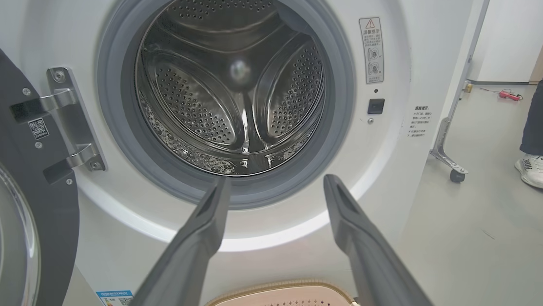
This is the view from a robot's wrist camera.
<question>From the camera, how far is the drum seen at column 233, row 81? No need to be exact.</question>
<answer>58 cm</answer>
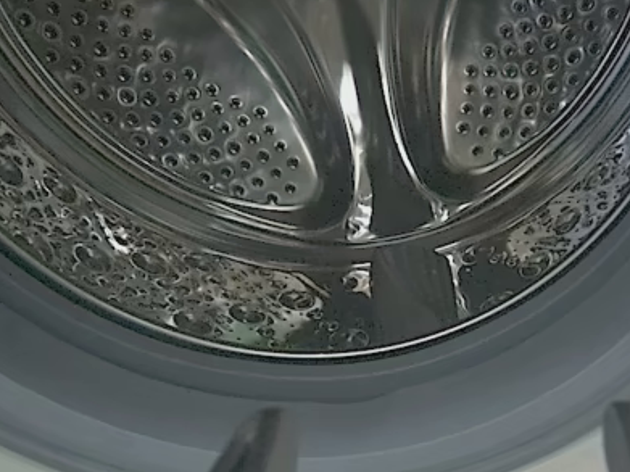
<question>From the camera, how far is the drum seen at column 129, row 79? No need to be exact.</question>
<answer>55 cm</answer>
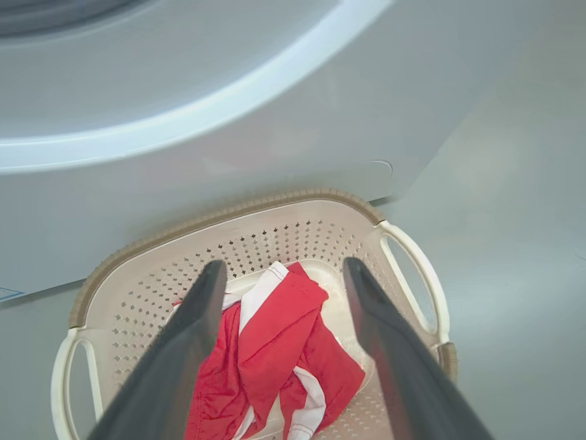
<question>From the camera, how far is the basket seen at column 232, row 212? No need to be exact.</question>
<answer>27 cm</answer>
